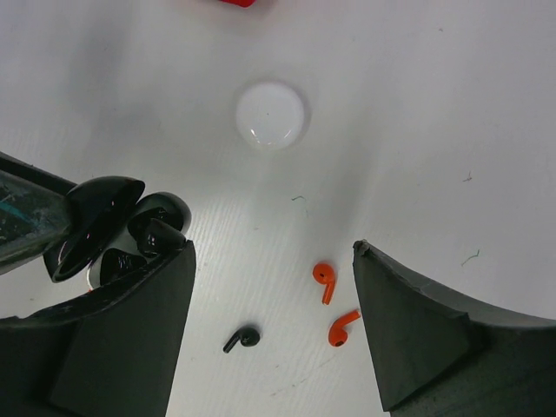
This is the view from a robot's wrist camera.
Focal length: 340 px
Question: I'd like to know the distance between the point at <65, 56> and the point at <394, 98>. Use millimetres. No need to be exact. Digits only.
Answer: 258

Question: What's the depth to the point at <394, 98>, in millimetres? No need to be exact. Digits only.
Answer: 246

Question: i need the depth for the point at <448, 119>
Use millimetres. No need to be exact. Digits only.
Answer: 244

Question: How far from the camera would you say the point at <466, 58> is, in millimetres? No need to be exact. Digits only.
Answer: 239

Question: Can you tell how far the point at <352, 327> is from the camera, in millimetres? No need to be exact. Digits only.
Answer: 264

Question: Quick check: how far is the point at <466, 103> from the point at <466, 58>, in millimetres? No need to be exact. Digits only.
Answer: 32

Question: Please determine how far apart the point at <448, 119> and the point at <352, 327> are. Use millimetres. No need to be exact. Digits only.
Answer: 171

